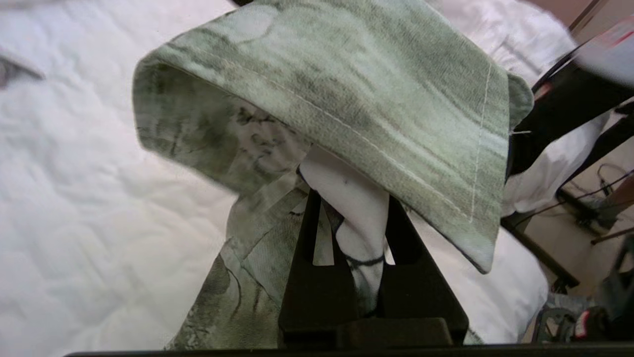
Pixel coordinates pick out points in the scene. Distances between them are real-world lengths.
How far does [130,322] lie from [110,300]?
3.4 centimetres

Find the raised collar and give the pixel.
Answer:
(347, 84)

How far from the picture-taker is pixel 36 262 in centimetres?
36.7

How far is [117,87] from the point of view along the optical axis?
1.858ft

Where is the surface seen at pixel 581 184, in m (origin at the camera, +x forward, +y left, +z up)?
(1.768, -1.486, 0.002)

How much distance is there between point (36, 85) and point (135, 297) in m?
0.41

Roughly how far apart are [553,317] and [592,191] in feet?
5.47

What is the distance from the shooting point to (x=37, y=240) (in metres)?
0.38

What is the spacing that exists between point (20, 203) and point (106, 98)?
0.22 metres

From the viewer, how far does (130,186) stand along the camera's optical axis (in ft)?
1.51

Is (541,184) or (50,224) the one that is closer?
(50,224)

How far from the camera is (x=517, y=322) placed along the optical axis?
1.668 ft

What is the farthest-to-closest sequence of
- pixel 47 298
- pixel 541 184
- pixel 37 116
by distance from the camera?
1. pixel 541 184
2. pixel 37 116
3. pixel 47 298

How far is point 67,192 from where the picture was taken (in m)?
0.43

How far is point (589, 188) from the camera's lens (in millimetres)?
1761

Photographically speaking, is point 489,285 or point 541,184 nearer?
point 489,285

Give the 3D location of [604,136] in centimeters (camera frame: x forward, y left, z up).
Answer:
(116.4, -106.7, 18.2)

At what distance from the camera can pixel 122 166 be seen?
18.64 inches
